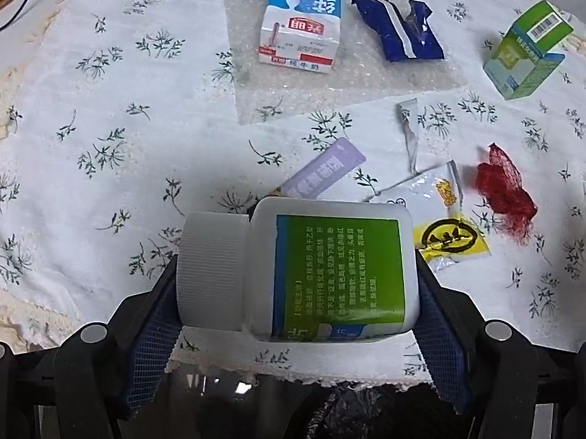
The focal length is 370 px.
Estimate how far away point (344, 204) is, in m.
0.104
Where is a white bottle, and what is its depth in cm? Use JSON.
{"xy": [303, 271], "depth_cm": 9.3}
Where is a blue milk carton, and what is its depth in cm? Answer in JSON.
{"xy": [303, 17], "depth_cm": 29.3}
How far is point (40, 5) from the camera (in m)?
0.335
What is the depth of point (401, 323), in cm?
9.0
